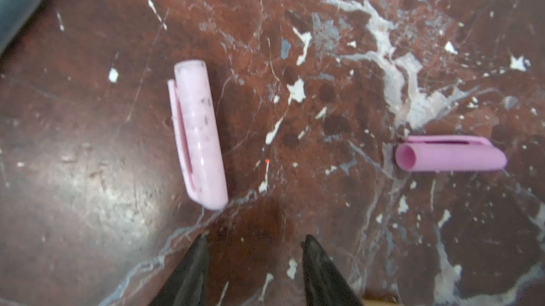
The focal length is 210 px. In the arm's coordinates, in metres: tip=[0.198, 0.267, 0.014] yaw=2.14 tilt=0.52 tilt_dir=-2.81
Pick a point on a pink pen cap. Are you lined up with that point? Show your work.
Pink pen cap: pixel (195, 129)
Going straight down, the gripper lands at: (247, 237)
Error right in the picture ≈ -0.023 m
Error up in the picture ≈ 0.047 m
Picture right, in the arm's axes = (cos(yaw), sin(yaw)) = (cos(2.14), sin(2.14)) = (-0.539, 0.842)
Picture up, in the arm's axes = (-sin(yaw), cos(yaw)) = (-0.842, -0.539)
Move = error right * picture right + error up * picture up = -0.023 * (-0.539, 0.842) + 0.047 * (-0.842, -0.539) = (-0.027, -0.045) m
Goal = tip + move = (0.198, 0.267) + (-0.027, -0.045) = (0.171, 0.222) m
Distance to move = sqrt((-0.027)^2 + (-0.045)^2) = 0.052 m
Lined up (within 0.02 m)? 0.052 >= 0.02, so no
